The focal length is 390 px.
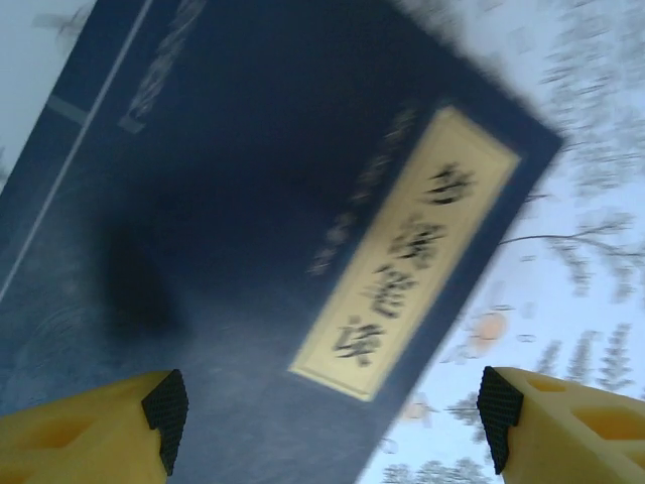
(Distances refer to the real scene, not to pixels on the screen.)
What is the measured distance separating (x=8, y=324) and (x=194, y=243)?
51 mm

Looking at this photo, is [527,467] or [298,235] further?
[298,235]

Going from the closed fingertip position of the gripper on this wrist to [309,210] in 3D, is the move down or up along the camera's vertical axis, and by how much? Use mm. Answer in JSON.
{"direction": "up", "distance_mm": 43}

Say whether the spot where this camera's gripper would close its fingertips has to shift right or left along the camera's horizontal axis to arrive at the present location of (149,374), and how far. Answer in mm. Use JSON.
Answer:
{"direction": "left", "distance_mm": 41}

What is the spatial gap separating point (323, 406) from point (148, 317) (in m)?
0.061

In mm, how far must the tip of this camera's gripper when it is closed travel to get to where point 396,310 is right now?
40

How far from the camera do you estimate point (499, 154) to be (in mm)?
121

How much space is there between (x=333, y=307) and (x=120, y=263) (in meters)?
0.060

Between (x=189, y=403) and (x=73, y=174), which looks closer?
(x=73, y=174)

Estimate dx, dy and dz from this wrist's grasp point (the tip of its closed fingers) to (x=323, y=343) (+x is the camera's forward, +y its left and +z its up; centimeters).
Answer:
(2.8, 0.3, 0.3)

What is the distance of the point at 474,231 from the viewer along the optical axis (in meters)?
0.125

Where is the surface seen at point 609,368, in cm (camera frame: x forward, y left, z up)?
(17.7, -12.9, -5.7)

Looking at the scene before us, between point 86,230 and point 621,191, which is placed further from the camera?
point 621,191

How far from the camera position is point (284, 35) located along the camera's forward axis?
3.89 inches

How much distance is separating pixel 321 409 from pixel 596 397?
79mm

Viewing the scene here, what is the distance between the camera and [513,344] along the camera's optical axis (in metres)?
0.157

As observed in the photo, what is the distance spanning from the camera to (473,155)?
119 millimetres

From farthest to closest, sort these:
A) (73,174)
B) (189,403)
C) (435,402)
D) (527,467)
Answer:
(435,402) > (189,403) > (73,174) > (527,467)

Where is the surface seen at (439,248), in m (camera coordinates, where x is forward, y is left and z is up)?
(0.123, -0.036, -0.002)

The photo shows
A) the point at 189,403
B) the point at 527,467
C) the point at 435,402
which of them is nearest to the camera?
the point at 527,467

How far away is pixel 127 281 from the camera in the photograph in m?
0.104

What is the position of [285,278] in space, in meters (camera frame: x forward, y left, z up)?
(0.114, 0.012, -0.010)

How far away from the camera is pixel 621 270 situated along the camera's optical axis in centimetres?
16.4

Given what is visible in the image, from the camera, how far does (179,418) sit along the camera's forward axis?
3.62 inches

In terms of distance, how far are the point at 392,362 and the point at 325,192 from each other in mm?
61

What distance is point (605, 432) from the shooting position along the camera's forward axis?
0.234 feet

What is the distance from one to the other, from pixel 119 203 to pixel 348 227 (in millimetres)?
61
